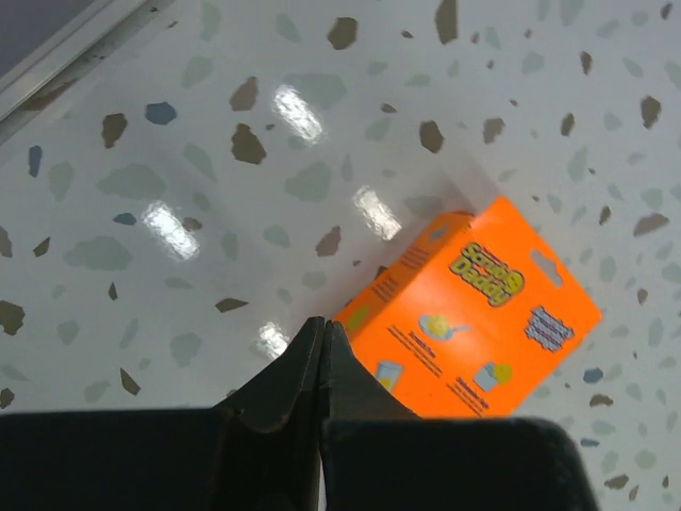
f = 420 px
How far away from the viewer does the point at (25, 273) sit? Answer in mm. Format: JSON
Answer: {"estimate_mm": 226}
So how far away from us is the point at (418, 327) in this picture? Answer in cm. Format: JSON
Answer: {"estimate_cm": 21.9}
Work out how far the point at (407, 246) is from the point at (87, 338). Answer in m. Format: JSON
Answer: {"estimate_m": 0.195}
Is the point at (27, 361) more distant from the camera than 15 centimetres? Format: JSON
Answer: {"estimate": true}
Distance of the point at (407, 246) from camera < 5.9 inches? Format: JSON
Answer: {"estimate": false}
